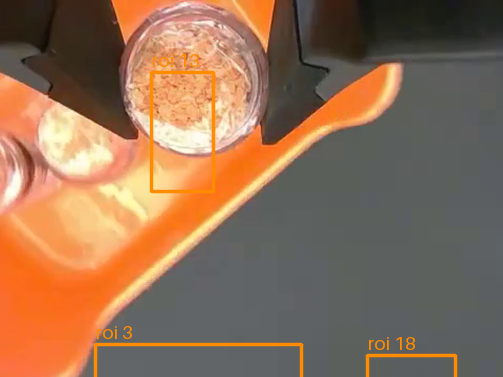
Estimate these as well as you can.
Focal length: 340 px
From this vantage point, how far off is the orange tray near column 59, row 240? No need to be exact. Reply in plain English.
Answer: Estimated at 18 cm.
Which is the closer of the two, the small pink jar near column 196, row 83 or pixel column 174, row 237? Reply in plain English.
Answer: The small pink jar near column 196, row 83 is closer to the camera.
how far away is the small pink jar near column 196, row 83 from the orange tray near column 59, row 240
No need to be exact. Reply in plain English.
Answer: It comes to 15 cm.
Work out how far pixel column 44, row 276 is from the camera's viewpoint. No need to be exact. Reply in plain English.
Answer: About 17 cm.
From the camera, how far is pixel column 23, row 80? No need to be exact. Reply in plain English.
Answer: Roughly 6 cm.
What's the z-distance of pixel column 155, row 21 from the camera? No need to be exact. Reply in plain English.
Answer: About 7 cm from the camera.
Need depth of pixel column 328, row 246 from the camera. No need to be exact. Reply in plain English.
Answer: Its depth is about 22 cm.
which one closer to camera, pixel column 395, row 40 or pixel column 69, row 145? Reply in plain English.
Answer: Pretty sure it's pixel column 395, row 40.
